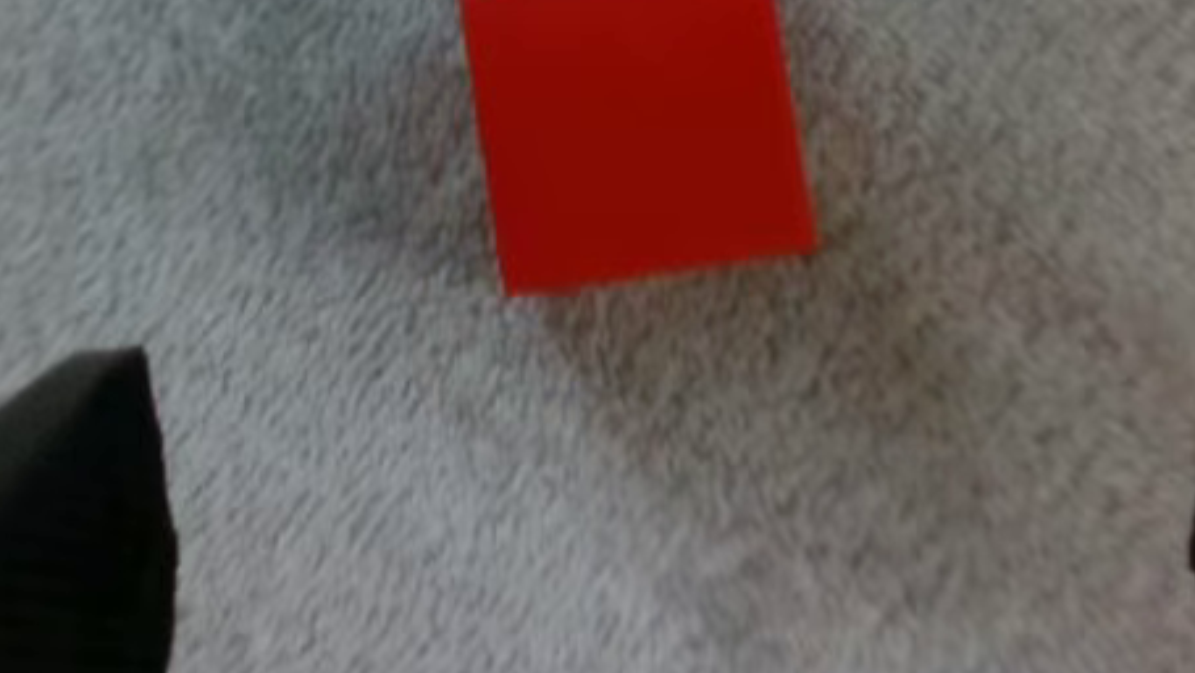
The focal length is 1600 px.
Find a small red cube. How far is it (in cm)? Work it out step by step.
Location: (636, 114)
Edge pixels: (481, 143), (789, 95)
Apparent size = sqrt((789 - 481)^2 + (143 - 95)^2) = 312 px
Real size: about 3.9 cm
Distance = focal length * real size / apparent size = 1600 * 3.9 / 312 = 20.0 cm
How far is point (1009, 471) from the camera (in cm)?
23.1
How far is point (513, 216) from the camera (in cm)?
19.8
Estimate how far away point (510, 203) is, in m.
0.198
